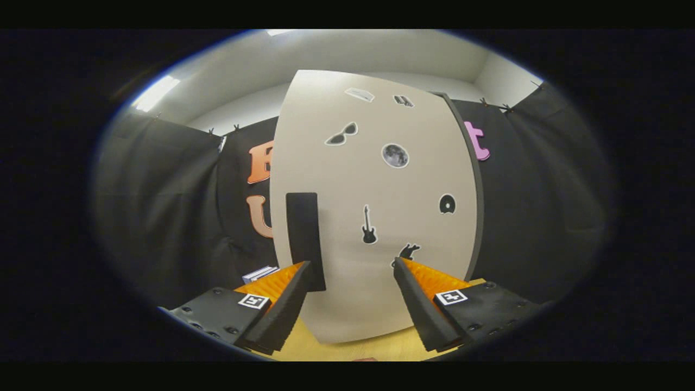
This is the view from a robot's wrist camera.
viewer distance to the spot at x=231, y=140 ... 42 in
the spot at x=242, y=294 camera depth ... 3 in
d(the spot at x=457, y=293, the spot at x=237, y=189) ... 48 in
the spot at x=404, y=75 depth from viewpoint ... 50 in
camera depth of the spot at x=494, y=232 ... 28 in
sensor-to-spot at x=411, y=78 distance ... 50 in
